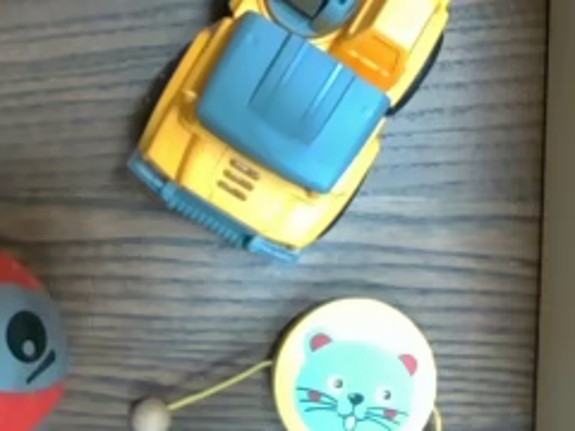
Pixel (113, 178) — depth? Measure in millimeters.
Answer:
Maybe 240 millimeters.
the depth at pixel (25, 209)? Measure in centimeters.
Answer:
About 23.7 centimeters from the camera.
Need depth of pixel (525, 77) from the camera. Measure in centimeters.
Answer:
The depth is 25.9 centimeters.
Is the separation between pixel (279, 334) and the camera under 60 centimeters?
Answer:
yes
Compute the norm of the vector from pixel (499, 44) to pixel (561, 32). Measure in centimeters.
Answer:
About 2.0 centimeters.
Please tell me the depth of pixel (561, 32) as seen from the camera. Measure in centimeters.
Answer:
25.0 centimeters, roughly.
